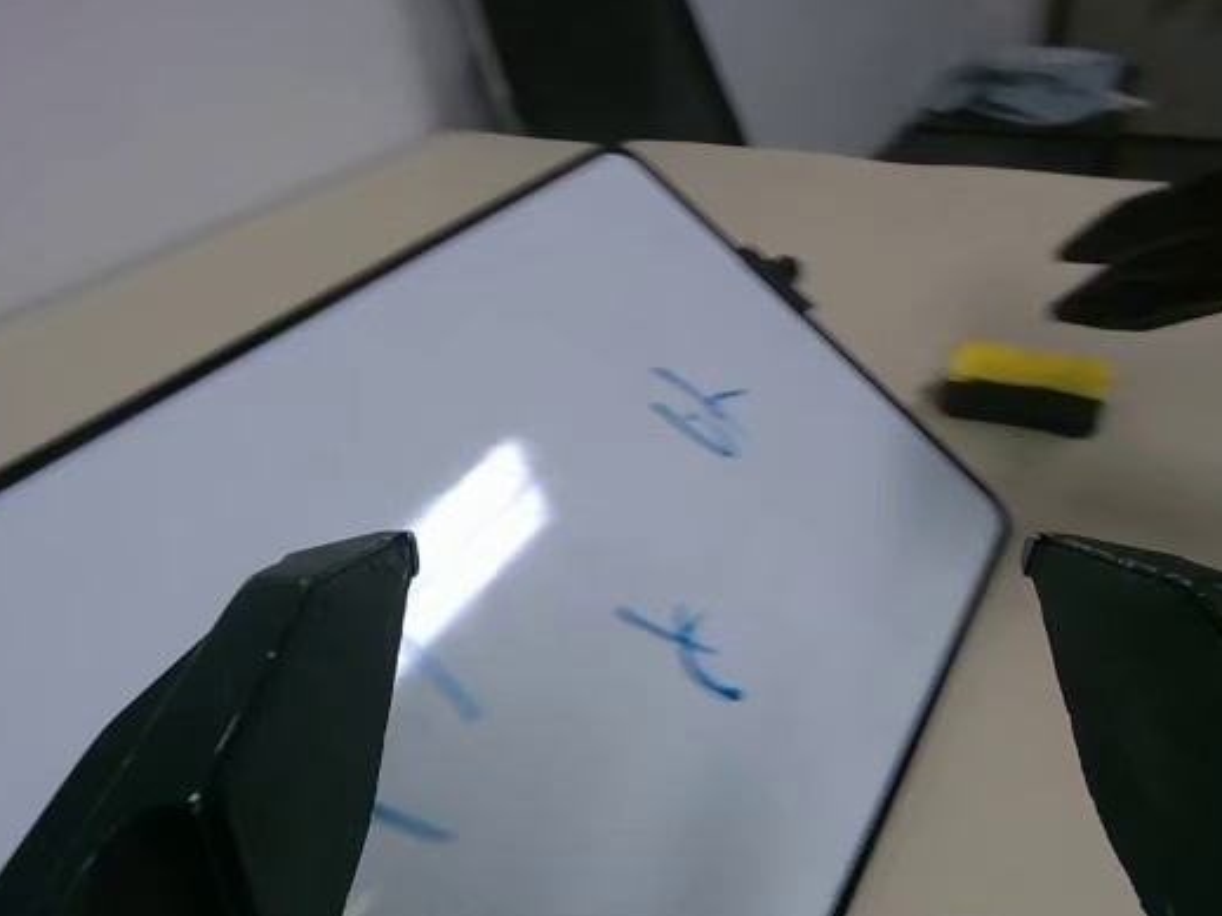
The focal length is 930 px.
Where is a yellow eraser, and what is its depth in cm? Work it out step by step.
Position in the image: (1079, 375)
Edges: (953, 359), (1109, 381)
Apparent size = √((1109 − 953)² + (381 − 359)²) = 158 px
Actual size ≈ 6.6 cm
Distance from the camera = focal length × actual size / apparent size = 930 × 6.6 / 158 = 38.8 cm
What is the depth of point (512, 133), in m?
0.93
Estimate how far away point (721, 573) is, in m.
0.26
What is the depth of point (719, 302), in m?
0.32
